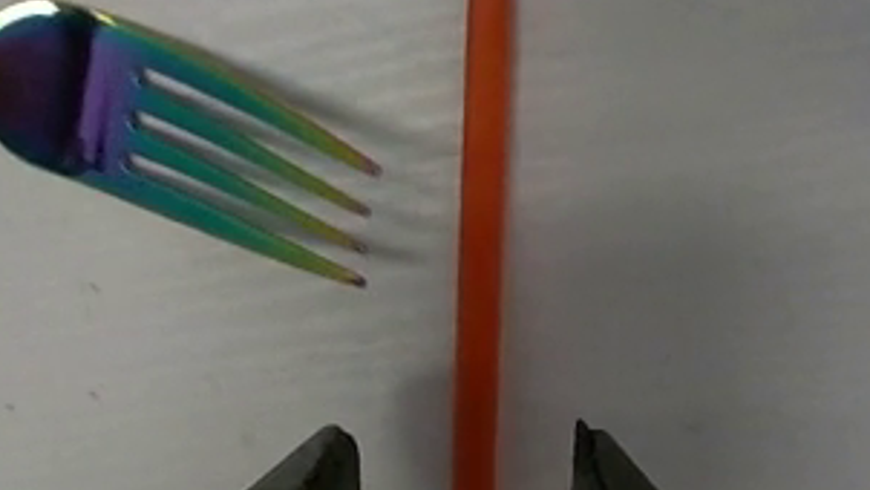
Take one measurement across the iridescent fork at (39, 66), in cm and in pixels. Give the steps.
Real span ≈ 2.2 cm
Opposite edges: (7, 147), (65, 2)
Span in the image = √((65 - 7)² + (147 - 2)²) = 156 px
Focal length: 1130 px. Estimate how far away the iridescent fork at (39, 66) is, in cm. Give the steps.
Distance = focal length · real span / span in the image = 1130 · 2.2 / 156 = 15.9 cm
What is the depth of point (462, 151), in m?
0.152
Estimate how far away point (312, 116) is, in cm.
15.2
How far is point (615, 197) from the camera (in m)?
0.154
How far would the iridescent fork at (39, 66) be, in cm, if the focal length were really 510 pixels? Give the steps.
Distance = focal length · real span / span in the image = 510 · 2.2 / 156 = 7.2 cm
